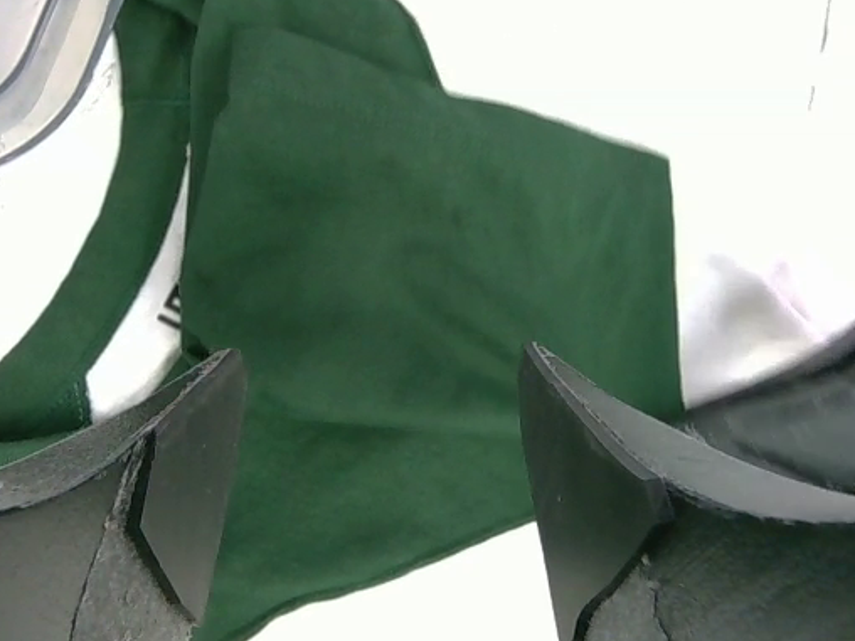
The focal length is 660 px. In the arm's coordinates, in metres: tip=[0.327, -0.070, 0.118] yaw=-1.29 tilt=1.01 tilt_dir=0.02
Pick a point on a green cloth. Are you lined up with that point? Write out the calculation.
Green cloth: at (392, 231)
Spot straight below the gripper: (282, 354)
Offset right in the picture: about 0.041 m
Offset up in the picture: about 0.045 m
Picture right, in the arm's axes = (cos(yaw), sin(yaw)) = (cos(-1.29), sin(-1.29)) = (0.277, -0.961)
Picture up, in the arm's axes = (-sin(yaw), cos(yaw)) = (0.961, 0.277)
Move = offset right * picture right + offset up * picture up = 0.041 * (0.277, -0.961) + 0.045 * (0.961, 0.277) = (0.055, -0.027) m
New position = tip + move = (0.327, -0.070) + (0.055, -0.027) = (0.382, -0.097) m
Length of the move = sqrt(0.055^2 + (-0.027)^2) = 0.061 m
Lined up (within 0.02 m)? 0.061 >= 0.02, so no
